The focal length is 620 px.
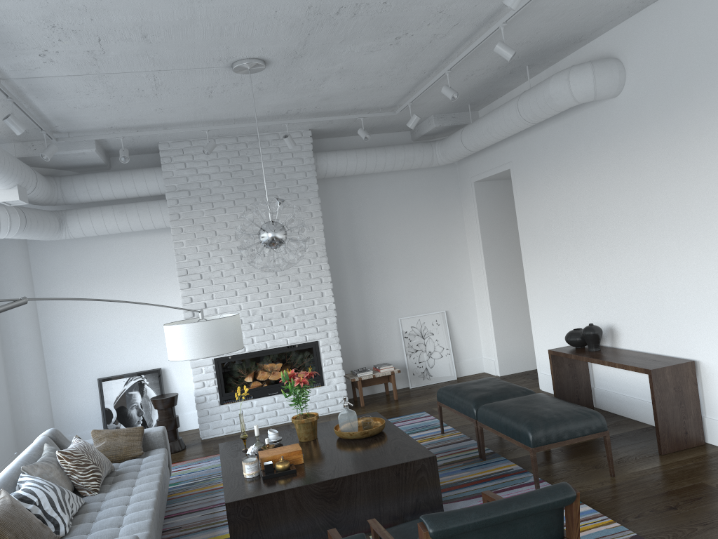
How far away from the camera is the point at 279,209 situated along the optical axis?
15.5ft

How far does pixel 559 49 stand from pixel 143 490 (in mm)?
4718

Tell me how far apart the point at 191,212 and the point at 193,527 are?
3.46 m

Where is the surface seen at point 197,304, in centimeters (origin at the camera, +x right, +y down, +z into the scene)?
(-174, 37, 668)

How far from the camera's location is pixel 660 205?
4699mm

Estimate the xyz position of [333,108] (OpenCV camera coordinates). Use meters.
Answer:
(-0.26, -1.62, 6.25)

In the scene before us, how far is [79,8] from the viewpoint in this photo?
10.9 ft

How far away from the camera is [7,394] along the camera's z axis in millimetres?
6451

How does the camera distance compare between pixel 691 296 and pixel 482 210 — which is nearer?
pixel 691 296

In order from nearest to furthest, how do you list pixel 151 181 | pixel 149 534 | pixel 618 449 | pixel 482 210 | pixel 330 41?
pixel 149 534 → pixel 330 41 → pixel 618 449 → pixel 151 181 → pixel 482 210

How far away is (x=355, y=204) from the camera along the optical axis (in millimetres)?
7763

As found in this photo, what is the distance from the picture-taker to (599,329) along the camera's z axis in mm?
5351

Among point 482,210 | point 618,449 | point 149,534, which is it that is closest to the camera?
point 149,534

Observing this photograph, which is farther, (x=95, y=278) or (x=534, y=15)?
(x=95, y=278)

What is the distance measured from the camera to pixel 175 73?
180 inches

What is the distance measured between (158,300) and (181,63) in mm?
3478

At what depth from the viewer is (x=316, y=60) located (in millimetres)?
4710

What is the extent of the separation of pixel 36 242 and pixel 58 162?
107 cm

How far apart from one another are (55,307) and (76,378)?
827mm

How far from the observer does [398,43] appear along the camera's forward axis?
4.61 meters

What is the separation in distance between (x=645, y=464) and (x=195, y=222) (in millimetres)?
4815

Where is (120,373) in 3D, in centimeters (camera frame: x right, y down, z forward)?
(-270, 117, 704)

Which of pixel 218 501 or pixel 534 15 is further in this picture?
pixel 218 501
